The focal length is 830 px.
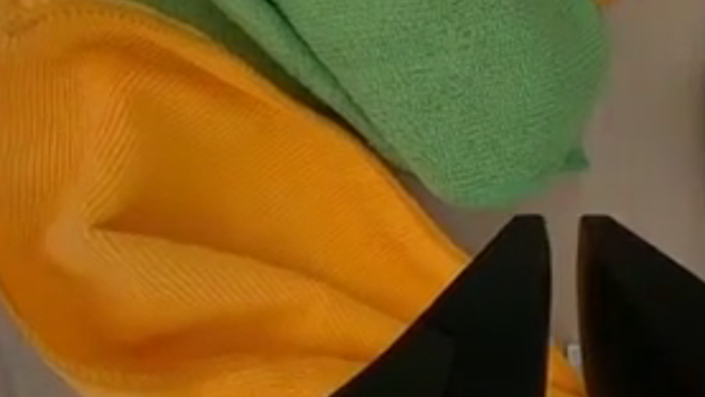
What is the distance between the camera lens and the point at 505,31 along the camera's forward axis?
9.16 inches

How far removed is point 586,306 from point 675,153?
0.763ft

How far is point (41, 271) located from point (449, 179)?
12.2 cm

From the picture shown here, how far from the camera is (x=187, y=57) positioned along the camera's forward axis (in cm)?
25.2

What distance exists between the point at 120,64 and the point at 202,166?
0.128 feet

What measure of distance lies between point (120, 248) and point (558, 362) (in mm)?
152

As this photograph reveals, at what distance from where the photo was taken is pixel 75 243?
0.834 feet

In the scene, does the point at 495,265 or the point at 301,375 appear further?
the point at 301,375

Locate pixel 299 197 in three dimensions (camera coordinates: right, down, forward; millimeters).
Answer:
(-16, -1, 277)

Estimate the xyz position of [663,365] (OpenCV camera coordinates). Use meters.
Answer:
(0.027, 0.014, 0.069)

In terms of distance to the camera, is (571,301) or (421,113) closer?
(421,113)

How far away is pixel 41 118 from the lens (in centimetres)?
25.9

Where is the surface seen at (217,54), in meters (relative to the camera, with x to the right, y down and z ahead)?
(-0.039, -0.043, 0.252)

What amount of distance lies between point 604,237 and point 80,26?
0.189 metres

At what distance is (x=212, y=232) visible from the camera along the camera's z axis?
27.4 centimetres

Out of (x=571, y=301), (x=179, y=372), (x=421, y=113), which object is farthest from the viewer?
(x=571, y=301)

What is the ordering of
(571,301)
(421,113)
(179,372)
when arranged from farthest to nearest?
1. (571,301)
2. (179,372)
3. (421,113)

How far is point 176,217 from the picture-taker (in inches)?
10.54

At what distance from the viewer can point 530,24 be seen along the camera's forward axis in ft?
0.775

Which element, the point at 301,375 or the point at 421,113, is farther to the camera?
the point at 301,375

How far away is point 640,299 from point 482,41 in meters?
0.166

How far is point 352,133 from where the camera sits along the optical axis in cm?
26.4

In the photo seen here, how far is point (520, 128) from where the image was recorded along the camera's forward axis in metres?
0.239
